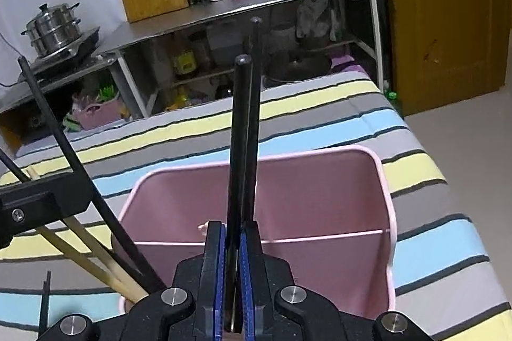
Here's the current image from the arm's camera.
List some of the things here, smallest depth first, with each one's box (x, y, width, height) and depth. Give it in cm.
1. pink plastic container: [120, 146, 276, 173]; 19.8 cm
2. stainless steel pot: [22, 3, 59, 55]; 119.6 cm
3. pink plastic container: [72, 94, 52, 36]; 126.9 cm
4. clear plastic container: [206, 18, 38, 50]; 145.7 cm

